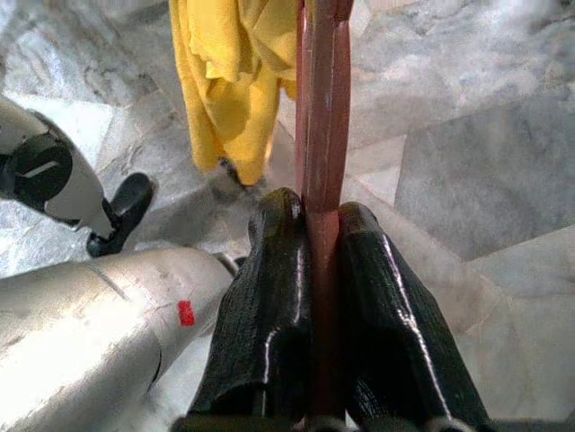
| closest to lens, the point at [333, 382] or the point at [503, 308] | the point at [333, 382] |
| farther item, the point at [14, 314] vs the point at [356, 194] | the point at [356, 194] |
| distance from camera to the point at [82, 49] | 762 millimeters |
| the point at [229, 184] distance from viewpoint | 729 millimeters |
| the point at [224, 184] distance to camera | 728 millimeters |
